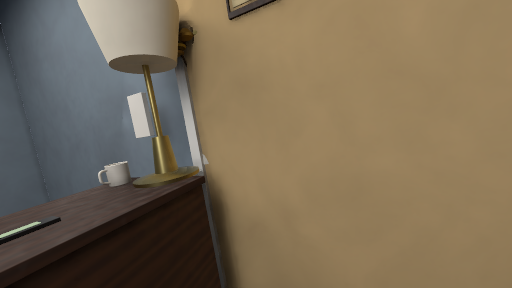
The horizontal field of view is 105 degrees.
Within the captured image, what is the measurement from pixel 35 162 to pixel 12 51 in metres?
1.19

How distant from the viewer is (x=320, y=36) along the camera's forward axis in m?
0.72

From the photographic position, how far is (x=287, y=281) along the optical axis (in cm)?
95.9

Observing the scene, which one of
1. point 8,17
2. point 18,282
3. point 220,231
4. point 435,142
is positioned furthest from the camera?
point 8,17

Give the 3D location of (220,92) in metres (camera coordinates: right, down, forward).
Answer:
(-0.167, -0.243, 0.940)

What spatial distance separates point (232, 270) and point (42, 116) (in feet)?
8.16

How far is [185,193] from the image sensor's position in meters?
0.75

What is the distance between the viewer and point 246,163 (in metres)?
0.94

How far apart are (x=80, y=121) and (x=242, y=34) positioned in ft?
5.86

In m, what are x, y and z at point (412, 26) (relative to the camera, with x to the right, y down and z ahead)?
(0.482, -0.362, 0.614)

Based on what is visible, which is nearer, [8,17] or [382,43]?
[382,43]

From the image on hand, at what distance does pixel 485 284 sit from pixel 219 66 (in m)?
1.25

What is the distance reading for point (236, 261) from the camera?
3.521 ft

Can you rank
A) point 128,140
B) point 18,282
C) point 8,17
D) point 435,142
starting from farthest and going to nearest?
point 8,17 → point 128,140 → point 435,142 → point 18,282

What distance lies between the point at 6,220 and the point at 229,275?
94.1 centimetres

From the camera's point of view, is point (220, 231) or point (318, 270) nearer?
point (318, 270)

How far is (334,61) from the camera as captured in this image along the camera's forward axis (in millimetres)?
719

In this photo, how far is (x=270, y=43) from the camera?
2.639ft

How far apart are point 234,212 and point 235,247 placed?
0.20m

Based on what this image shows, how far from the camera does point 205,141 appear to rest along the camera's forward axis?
102.6 cm

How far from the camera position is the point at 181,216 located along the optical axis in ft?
2.38

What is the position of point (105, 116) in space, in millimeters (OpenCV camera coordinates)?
(-1212, -221, 1607)

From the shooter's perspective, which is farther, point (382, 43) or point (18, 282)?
point (382, 43)
